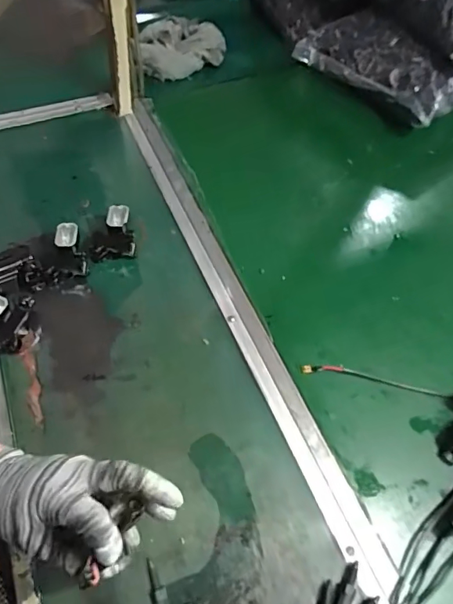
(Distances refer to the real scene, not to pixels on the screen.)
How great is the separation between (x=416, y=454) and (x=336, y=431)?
80 millimetres

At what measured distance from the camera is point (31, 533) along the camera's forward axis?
312 millimetres

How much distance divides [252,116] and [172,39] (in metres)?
0.216

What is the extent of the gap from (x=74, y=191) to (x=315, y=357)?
15.94 inches

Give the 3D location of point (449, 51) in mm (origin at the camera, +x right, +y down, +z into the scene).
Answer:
(314, -368, 740)

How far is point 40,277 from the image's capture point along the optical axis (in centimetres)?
54.0

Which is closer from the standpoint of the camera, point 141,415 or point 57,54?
point 141,415

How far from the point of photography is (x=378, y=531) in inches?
18.09

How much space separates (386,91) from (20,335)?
67.0cm

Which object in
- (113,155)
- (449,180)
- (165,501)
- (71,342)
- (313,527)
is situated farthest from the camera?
(449,180)

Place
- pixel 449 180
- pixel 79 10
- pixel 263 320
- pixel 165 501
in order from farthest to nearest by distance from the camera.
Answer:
1. pixel 79 10
2. pixel 449 180
3. pixel 263 320
4. pixel 165 501

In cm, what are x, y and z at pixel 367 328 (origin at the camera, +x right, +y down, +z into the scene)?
(15.9, 3.2, 58.7)

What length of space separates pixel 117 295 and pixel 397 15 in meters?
0.627

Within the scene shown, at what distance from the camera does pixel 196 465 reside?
1.526 ft

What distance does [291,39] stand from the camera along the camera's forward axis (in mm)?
917

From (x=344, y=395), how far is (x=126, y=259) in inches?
12.15

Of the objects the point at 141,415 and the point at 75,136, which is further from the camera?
the point at 75,136

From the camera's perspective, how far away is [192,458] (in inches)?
18.48

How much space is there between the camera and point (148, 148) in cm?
71.8

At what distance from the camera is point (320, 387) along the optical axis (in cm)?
53.3

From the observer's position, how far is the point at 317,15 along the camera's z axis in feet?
2.953

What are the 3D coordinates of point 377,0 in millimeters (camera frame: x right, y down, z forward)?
(231, -491, 799)
